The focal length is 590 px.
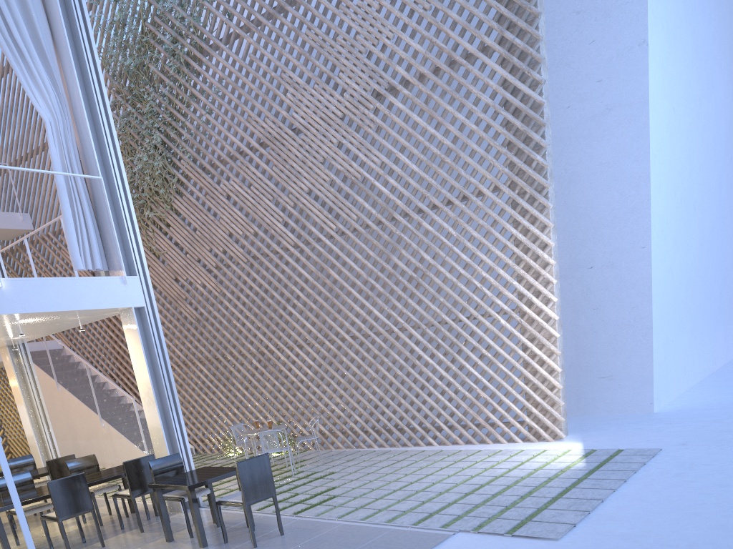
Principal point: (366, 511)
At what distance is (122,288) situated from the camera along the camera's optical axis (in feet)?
10.7

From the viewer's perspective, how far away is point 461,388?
4.33 m

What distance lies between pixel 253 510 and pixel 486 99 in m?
2.92

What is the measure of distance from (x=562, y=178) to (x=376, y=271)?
160 centimetres

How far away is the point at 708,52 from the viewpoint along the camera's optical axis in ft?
17.2

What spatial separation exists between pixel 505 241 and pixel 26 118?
17.7 ft

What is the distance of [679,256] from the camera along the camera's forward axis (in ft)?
16.1

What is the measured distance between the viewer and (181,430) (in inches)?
143

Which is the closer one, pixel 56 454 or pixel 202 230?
pixel 56 454

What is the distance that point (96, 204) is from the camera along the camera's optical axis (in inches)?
127

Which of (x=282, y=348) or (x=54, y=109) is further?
(x=282, y=348)

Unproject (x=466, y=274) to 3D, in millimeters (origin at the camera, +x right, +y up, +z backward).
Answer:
(687, 1628, -4054)

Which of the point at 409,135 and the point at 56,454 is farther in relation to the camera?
the point at 56,454

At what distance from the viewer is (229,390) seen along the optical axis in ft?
18.6

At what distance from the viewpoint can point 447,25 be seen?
4.66 m

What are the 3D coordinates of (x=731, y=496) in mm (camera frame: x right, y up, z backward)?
(1544, 62, -2494)

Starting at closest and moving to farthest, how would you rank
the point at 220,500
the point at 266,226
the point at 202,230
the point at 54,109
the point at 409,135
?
the point at 220,500
the point at 54,109
the point at 409,135
the point at 266,226
the point at 202,230

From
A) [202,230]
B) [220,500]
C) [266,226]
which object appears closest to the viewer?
[220,500]

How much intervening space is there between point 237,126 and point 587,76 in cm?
263

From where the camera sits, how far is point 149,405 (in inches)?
138

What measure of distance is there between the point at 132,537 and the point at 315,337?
2473 millimetres

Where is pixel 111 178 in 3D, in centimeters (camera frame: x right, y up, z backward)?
(-139, 182, -321)

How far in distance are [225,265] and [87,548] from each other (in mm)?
3198
